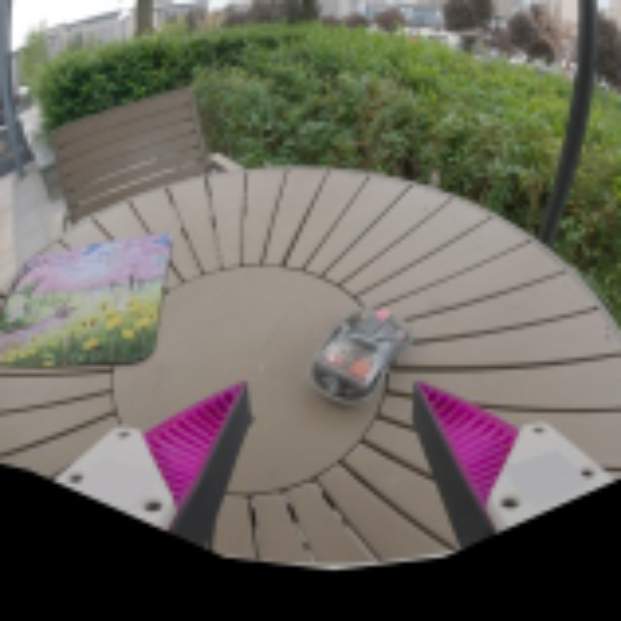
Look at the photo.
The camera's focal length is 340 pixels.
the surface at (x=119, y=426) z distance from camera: 24.8 centimetres
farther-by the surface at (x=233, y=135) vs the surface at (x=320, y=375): 199.7 centimetres
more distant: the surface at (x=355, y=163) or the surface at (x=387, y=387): the surface at (x=355, y=163)
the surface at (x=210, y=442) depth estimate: 11.3 centimetres
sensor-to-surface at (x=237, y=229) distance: 44.7 centimetres
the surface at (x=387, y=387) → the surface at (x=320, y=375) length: 5.9 centimetres
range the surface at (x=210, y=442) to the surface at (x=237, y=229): 37.3 centimetres
